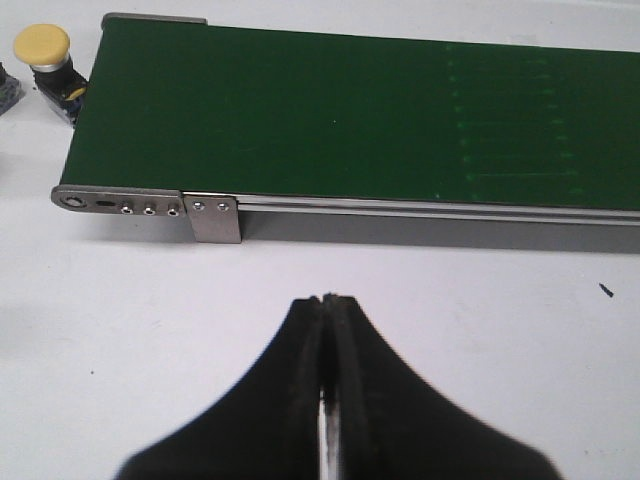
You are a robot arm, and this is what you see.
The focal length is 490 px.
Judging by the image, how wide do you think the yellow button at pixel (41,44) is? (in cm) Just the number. 3.7
